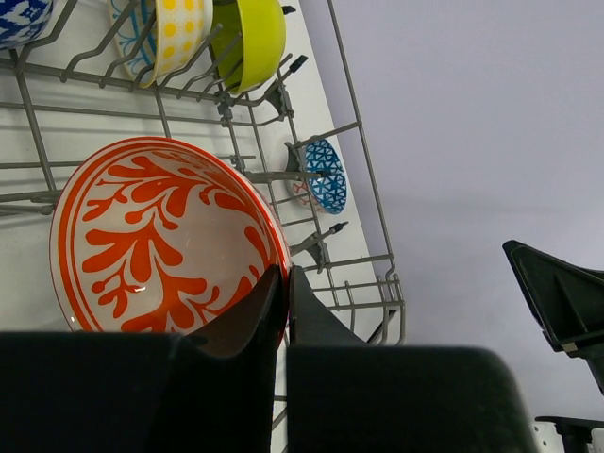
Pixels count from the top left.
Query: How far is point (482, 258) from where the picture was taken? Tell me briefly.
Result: Point (482, 258) has a depth from the camera of 27 in.
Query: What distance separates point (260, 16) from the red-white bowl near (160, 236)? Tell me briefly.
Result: The red-white bowl near (160, 236) lies at a distance from point (260, 16) of about 9 in.
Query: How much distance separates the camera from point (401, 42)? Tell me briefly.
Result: From the viewpoint of this photo, point (401, 42) is 27 in away.
